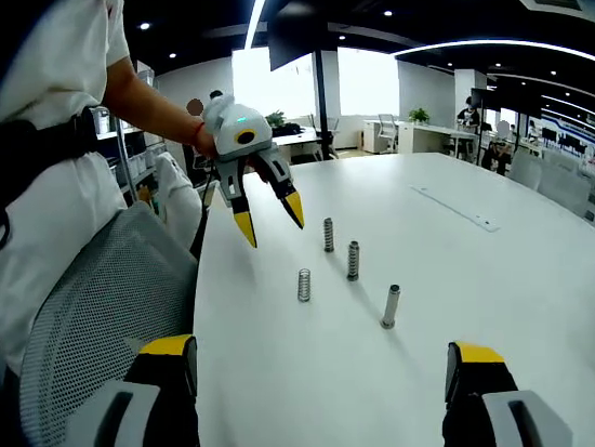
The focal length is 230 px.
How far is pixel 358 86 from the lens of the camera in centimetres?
436.1

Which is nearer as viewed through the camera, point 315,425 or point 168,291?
point 315,425

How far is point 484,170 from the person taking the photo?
2.659ft

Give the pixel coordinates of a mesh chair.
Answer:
[78,303]

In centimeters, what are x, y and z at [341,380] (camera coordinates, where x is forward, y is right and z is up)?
(18.2, 4.0, -15.1)

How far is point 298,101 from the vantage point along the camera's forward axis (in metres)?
4.24

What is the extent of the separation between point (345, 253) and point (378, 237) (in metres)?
0.08

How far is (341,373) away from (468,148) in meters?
4.74

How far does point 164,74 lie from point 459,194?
5.15 m

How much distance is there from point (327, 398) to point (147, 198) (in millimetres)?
2741

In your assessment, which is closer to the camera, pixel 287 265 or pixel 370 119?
pixel 287 265

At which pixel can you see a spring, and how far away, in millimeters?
(327, 233), 362 millimeters

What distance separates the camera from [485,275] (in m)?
0.27

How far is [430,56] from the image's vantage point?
389.5 cm

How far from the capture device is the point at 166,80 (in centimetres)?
341.3

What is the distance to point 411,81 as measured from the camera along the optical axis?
175.03 inches

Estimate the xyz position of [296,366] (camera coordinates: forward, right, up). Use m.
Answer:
(0.202, -0.003, -0.144)

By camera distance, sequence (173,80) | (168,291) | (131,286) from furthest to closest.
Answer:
(173,80) > (168,291) > (131,286)

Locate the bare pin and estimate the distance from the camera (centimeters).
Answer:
(391,305), 21.6 centimeters

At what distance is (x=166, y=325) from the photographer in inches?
10.23
